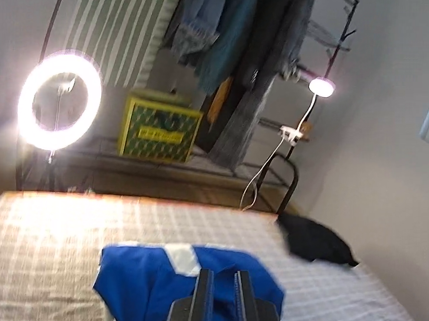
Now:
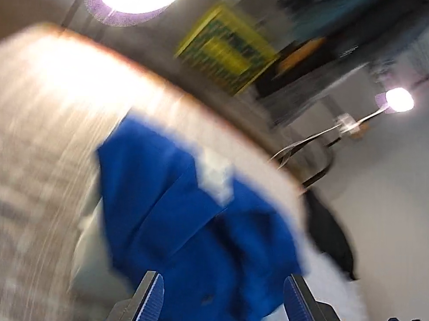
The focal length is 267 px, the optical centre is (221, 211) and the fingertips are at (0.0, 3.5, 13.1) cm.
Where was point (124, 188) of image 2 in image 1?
[124, 301]
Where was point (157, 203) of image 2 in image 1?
[150, 300]
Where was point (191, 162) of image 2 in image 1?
[163, 255]
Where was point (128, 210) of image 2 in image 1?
[133, 315]
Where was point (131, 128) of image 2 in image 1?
[110, 257]
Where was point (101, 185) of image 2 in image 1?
[109, 305]
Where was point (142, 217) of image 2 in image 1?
[144, 316]
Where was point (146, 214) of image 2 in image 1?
[145, 312]
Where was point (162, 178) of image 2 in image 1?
[146, 281]
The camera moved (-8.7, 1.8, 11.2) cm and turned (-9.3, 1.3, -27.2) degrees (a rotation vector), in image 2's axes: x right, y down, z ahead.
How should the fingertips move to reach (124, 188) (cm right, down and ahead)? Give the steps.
In image 1: (124, 301)
Lens distortion: too large to triangulate
Estimated depth ≈ 26.3 cm
Right of the camera ≈ -10.1 cm
Down from the camera ≈ -2.3 cm
From the fingertips = (right, down, depth) − fingertips = (-10.1, -2.3, 26.3) − (0.0, 3.5, 13.1) = (-10.1, -5.8, 13.2) cm
Would the fingertips close on that exact spot? no
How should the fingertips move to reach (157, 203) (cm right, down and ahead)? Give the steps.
In image 1: (150, 300)
Lens distortion: too large to triangulate
Estimated depth ≈ 27.3 cm
Right of the camera = (x − centre x) × depth / focal length = (157 − 221) × 27.3 / 267 = -6.5 cm
Down from the camera = (y − centre y) × depth / focal length = (203 − 211) × 27.3 / 267 = -0.8 cm
From the fingertips = (right, down, depth) − fingertips = (-6.5, -0.8, 27.3) − (0.0, 3.5, 13.1) = (-6.5, -4.3, 14.2) cm
Would the fingertips close on that exact spot? no
